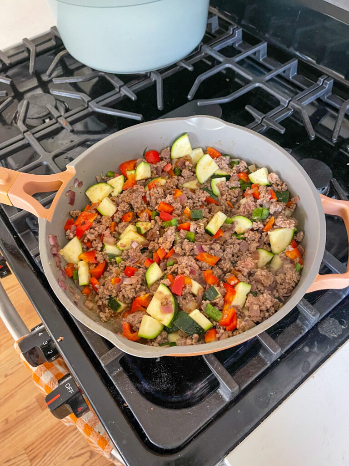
Q1. Please estimate how far the stove control knob at x=66, y=399 lies from the stove burner at x=39, y=108. Give it in cm.
A1. Around 39.6 cm.

Q2. how far away is the stove control knob at x=66, y=399 from the camera in this shot
Give it in cm.
A2. Around 55.8 cm.

Q3. Depth to the cooked ground beef, please. Give it in cm.
A3. Around 61.7 cm.

Q4. How far away does the stove burner at x=39, y=108 sit from the point where this was shot in cm?
A4. Around 76.3 cm.

Q5. How far away from the viewer does the spot at x=174, y=197 sit in cm?
A5. Around 66.8 cm.

